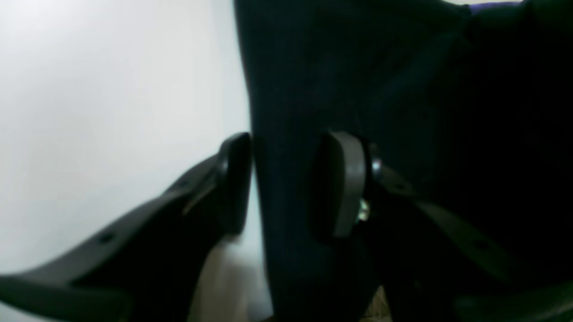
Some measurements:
Based on this photo, what's the distance between the surface at (76, 260) and the surface at (72, 115)? Round it. 2 in
Which is further off, the surface at (72, 115) or the surface at (338, 25)? the surface at (338, 25)
Distance from camera: which is greater, the surface at (223, 58) or the surface at (52, 218)? the surface at (223, 58)
Compared with the surface at (415, 158), is the surface at (274, 145) closer to the camera? Yes or no? yes
